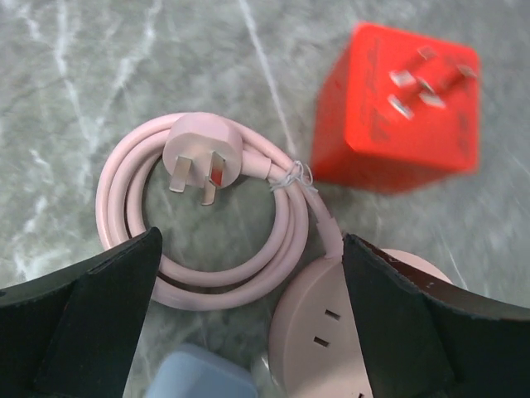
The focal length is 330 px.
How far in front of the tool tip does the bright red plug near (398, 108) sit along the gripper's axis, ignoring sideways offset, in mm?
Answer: 35 mm.
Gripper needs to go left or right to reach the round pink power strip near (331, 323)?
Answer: Right.
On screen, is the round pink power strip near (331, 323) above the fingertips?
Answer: No.
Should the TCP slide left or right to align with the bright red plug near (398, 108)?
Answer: Right.
